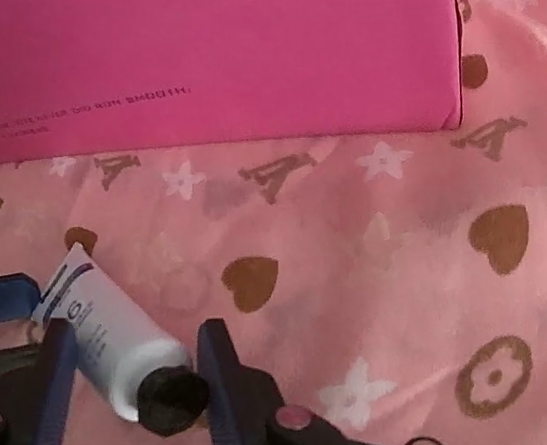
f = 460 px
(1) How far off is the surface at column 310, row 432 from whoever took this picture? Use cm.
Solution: 7.9 cm
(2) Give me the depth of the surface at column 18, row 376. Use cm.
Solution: 8.1 cm
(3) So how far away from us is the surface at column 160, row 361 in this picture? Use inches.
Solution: 4.3 in
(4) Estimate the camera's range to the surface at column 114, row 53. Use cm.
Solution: 14.4 cm
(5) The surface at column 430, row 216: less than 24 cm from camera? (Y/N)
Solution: Y
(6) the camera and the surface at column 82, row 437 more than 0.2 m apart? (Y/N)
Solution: N
